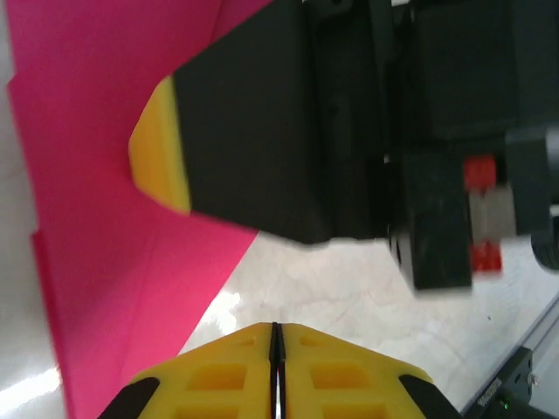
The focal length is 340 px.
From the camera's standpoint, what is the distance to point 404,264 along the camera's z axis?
0.058 m

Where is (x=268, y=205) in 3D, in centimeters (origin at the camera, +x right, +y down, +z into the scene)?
(-0.1, -0.1, 7.9)

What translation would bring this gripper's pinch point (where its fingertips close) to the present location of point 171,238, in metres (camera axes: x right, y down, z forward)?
(-0.039, -0.025, 0.034)

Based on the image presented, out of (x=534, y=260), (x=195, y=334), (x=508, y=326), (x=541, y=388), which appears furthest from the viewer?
(x=541, y=388)

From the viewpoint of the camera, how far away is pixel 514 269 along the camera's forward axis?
0.348 m

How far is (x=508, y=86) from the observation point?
0.044 meters

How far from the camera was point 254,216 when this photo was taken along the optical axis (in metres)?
0.081

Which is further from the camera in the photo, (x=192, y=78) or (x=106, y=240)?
(x=106, y=240)

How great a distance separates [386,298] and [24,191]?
0.636 feet

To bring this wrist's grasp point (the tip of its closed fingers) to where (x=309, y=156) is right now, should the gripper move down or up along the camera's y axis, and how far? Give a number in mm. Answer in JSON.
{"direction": "up", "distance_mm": 47}

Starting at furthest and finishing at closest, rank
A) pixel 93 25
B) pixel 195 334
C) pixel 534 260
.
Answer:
1. pixel 534 260
2. pixel 195 334
3. pixel 93 25

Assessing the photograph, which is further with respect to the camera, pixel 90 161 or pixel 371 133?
pixel 90 161

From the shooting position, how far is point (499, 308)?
0.335 metres

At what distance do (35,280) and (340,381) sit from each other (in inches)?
3.64

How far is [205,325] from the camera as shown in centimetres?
13.9

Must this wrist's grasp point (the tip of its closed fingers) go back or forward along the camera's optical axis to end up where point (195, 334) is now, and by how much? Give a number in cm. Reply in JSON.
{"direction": "forward", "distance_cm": 4.4}

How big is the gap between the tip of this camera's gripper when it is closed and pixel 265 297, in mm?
63

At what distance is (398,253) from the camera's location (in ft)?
0.213

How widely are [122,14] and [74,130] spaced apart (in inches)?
1.62

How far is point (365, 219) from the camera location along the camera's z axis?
7.9 centimetres

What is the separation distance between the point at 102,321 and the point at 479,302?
1.021ft

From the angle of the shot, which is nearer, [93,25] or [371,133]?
[371,133]

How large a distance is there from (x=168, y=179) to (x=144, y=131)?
2.0cm

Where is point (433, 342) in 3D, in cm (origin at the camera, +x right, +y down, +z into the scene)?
(12.1, 10.0, 25.8)

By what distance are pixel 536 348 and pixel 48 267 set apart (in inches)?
20.42

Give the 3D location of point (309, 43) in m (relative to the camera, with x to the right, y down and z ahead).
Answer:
(0.008, -0.038, 0.078)

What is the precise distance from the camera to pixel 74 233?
4.22 inches
